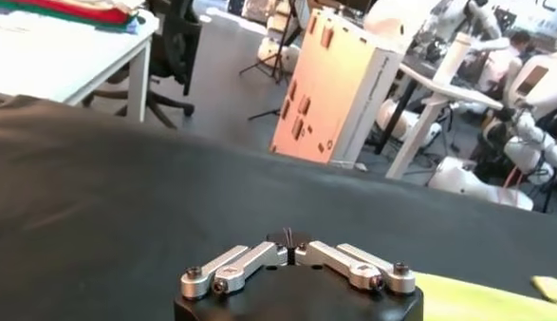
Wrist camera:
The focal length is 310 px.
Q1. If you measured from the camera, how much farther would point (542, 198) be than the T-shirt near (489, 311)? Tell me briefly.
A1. Around 91.9 in, I think.

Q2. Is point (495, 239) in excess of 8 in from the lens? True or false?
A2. true

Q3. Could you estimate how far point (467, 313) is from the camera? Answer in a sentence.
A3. The camera is 10.5 in from point (467, 313).

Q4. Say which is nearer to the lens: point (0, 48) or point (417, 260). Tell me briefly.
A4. Point (417, 260), by the look of it.

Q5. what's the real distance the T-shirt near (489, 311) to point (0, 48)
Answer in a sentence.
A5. It's about 26.3 in.

